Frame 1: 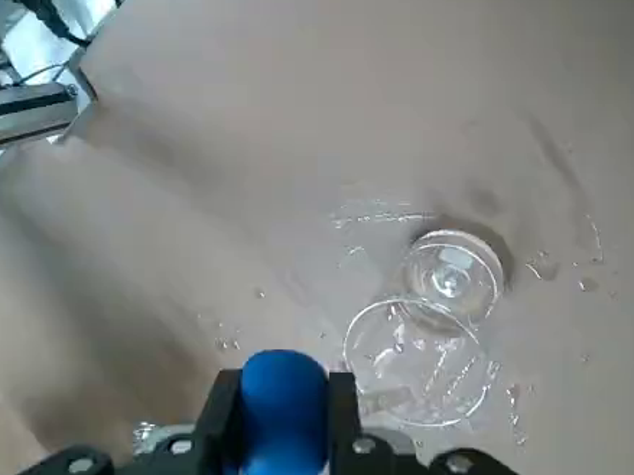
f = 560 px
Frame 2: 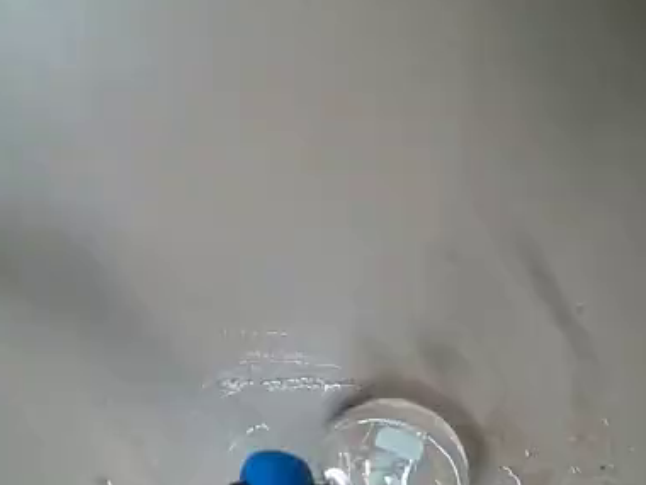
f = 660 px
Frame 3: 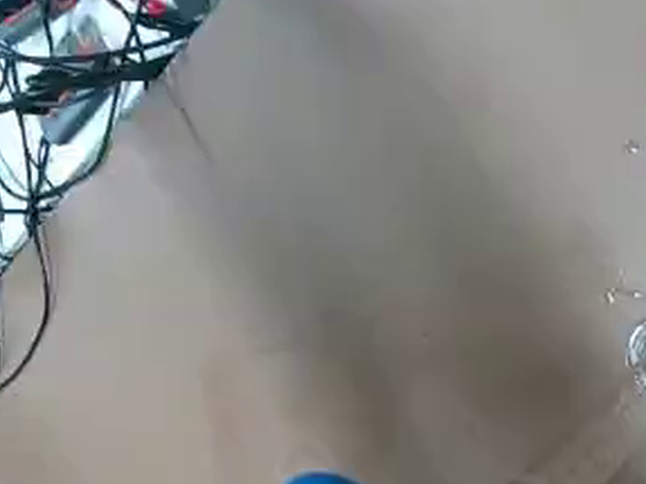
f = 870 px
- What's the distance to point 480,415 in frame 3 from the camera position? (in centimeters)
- 60.9 cm
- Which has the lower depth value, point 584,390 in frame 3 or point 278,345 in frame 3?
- point 584,390 in frame 3
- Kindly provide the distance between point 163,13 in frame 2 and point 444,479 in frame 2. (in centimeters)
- 28.0 cm
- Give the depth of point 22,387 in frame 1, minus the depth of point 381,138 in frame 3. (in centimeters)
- 15.4 cm
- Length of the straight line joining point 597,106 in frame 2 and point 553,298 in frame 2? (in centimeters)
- 8.9 cm
